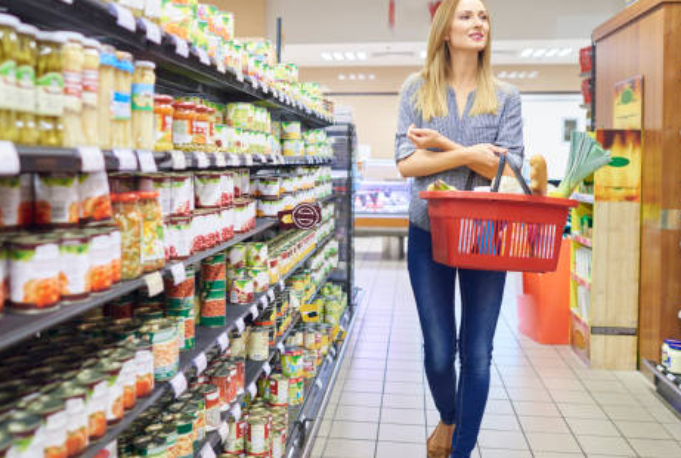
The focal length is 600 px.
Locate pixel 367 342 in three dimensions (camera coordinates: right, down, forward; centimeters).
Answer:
(23, 98, 516)

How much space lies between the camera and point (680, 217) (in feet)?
13.3

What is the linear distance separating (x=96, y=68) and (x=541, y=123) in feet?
42.1

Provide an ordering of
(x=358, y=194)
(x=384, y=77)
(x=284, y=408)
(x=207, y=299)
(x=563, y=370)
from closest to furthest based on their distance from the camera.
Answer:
(x=207, y=299) → (x=284, y=408) → (x=563, y=370) → (x=358, y=194) → (x=384, y=77)

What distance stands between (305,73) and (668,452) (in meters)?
11.0

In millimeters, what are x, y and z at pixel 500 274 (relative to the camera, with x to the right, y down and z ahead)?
(657, 185, 2435)

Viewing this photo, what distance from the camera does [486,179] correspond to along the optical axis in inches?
96.2

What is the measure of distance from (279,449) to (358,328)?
2805mm

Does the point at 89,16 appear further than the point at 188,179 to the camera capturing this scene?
No

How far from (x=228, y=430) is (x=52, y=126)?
1.53 metres

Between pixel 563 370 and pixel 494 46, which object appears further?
pixel 494 46

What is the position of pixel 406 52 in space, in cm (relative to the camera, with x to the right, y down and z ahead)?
(121, -321, 1078)

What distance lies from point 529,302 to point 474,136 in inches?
125

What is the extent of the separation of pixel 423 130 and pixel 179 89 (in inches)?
49.5

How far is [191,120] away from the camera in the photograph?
208cm

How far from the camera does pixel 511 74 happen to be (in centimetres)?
1246

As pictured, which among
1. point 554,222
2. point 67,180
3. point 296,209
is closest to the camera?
point 67,180

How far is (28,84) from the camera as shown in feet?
4.06

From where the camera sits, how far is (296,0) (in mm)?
9905

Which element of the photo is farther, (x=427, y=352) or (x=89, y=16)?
(x=427, y=352)

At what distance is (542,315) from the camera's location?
5105 mm

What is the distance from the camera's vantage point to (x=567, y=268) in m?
5.07

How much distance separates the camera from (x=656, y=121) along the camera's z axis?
411cm
